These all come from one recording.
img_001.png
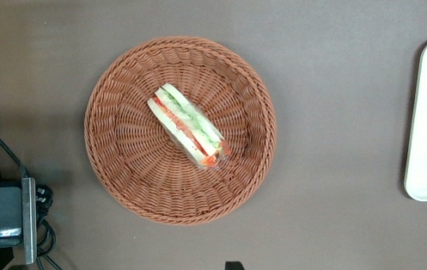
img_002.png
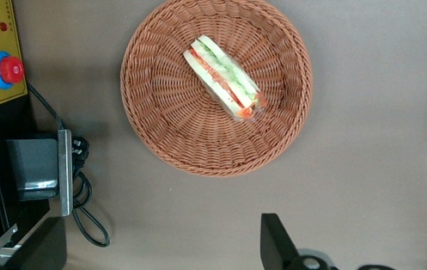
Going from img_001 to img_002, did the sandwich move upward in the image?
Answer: yes
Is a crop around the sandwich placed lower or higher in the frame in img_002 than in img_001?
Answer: higher
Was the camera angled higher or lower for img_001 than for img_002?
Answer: higher
